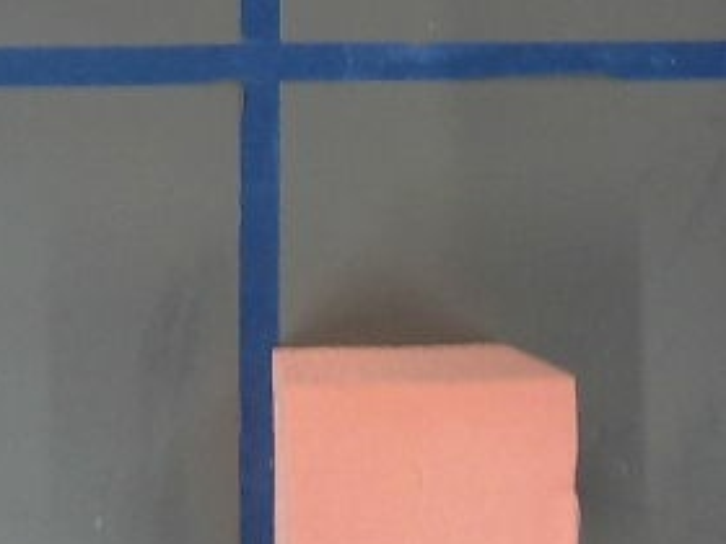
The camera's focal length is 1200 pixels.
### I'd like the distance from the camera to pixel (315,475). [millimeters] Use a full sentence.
The camera depth at pixel (315,475) is 242 mm.

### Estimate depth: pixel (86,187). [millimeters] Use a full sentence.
From where the picture was taken, pixel (86,187) is about 295 mm away.

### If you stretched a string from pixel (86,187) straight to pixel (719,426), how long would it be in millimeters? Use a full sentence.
The distance of pixel (86,187) from pixel (719,426) is about 170 mm.

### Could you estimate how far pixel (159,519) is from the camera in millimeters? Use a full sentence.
Along the camera's viewing axis, pixel (159,519) is 302 mm out.

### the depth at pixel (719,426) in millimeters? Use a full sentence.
The camera is separated from pixel (719,426) by 315 mm.

